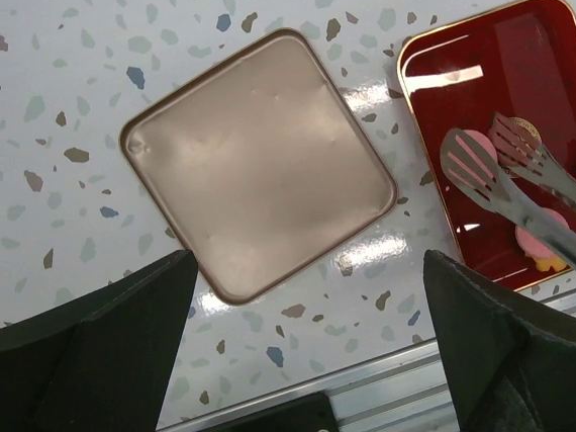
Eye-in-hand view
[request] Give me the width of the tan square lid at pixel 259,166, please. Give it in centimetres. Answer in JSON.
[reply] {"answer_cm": 18.4}
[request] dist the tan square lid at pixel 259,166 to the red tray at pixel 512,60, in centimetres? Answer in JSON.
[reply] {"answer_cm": 24.8}
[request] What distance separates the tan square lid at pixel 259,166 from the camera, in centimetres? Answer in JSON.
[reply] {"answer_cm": 34.4}
